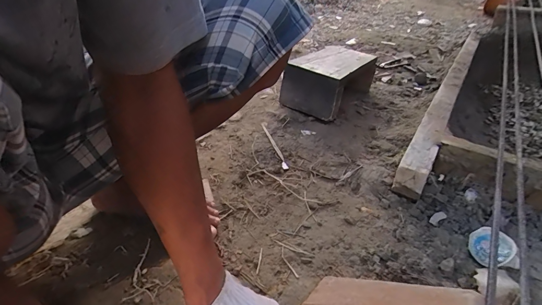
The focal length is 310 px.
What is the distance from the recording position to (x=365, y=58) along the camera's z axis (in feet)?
3.708

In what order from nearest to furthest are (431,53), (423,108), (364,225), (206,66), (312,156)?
(206,66)
(364,225)
(312,156)
(423,108)
(431,53)

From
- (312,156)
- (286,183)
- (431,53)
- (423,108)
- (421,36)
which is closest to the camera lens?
(286,183)

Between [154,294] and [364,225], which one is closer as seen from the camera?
[154,294]

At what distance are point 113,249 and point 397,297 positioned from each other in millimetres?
473

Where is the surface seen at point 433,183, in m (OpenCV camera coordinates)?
(0.374, 0.071, 0.707)

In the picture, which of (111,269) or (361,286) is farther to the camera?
(111,269)

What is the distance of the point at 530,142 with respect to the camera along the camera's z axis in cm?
118.4

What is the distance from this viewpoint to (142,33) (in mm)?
270

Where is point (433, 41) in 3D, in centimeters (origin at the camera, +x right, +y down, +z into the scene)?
(96.0, -65.7, 182.2)

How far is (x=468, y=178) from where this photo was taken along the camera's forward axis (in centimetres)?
68.5

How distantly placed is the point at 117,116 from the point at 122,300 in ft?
1.015

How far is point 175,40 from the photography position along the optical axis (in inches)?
11.79

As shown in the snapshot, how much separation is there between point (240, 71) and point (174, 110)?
10.1 centimetres

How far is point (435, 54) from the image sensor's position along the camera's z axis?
1682mm

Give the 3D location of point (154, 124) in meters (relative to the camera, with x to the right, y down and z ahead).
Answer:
(-0.117, -0.029, 0.311)

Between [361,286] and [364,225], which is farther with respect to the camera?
[364,225]

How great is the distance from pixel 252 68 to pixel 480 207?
0.583 metres

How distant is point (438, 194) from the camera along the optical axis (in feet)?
2.224

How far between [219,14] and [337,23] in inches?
77.83

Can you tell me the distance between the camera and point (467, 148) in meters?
0.703

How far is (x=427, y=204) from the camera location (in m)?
0.676

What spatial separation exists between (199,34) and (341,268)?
46.3 centimetres
